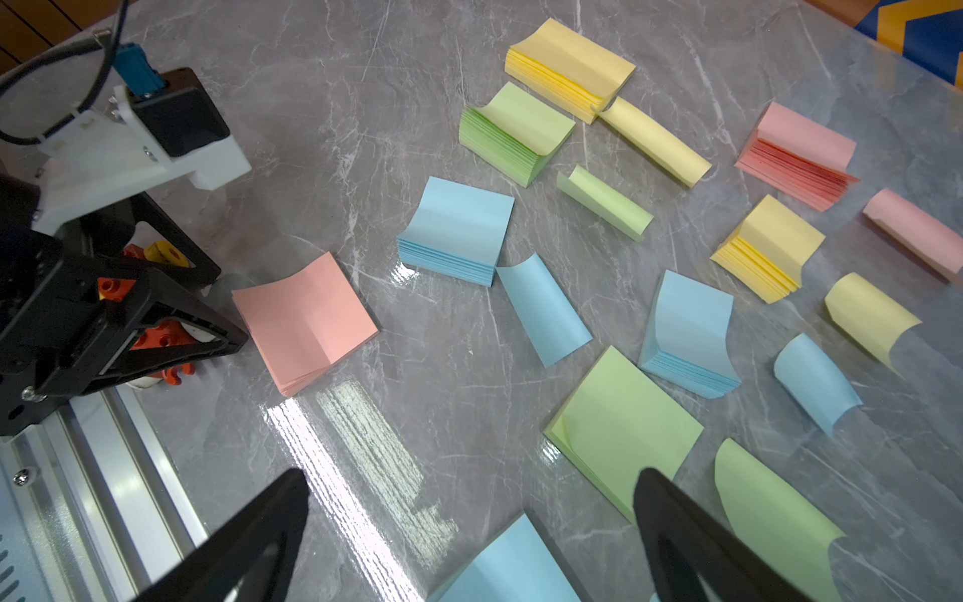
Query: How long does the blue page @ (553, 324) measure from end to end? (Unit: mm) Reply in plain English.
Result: About 76 mm.
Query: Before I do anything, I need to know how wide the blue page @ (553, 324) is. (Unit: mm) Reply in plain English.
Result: roughly 38 mm
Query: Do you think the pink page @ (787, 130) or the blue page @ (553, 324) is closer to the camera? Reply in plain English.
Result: Closer: the blue page
